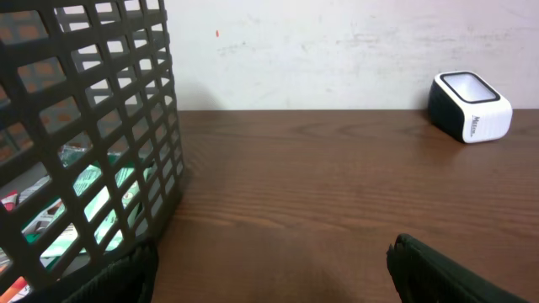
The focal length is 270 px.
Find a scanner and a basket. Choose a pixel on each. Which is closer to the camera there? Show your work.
Scanner: pixel (470, 107), depth ≈ 42.6 cm
Basket: pixel (93, 126), depth ≈ 18.8 cm
Compare the depths: 18.8 < 42.6
Answer: basket
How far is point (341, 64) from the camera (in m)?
0.55
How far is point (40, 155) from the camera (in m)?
0.15
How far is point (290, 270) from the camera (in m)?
0.27
